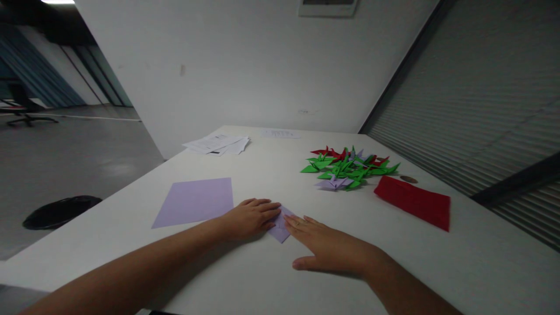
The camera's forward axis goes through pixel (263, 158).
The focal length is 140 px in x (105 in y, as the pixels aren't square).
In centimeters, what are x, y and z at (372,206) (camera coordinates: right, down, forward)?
(33.9, 20.0, 43.2)

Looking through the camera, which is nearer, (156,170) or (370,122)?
(156,170)

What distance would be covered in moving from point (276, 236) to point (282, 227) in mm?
32

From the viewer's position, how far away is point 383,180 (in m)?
0.539

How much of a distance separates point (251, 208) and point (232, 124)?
0.989 m

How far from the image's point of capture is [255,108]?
3.720ft

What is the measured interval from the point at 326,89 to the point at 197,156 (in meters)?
1.133

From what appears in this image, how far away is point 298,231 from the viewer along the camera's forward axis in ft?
1.036

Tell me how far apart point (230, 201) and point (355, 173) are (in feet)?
1.580

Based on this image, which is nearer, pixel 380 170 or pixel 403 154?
pixel 380 170

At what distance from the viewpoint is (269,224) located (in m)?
0.338

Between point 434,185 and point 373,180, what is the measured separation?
0.744 ft

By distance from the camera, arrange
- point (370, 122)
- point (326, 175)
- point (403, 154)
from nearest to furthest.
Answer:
point (326, 175)
point (403, 154)
point (370, 122)

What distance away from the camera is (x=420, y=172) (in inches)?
24.85

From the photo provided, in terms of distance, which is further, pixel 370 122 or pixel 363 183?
pixel 370 122

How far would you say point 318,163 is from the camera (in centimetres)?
58.0

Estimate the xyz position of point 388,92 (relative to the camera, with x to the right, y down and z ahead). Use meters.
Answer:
(0.838, -0.583, 0.932)

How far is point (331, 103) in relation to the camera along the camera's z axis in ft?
3.579

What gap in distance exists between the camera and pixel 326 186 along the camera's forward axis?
1.596 feet

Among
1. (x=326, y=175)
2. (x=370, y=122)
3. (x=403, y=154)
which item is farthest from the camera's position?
(x=370, y=122)

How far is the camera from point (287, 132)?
101.5 cm

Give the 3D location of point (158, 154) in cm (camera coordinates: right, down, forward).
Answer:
(-108.2, -4.7, 142.9)

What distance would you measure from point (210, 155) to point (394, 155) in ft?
3.290
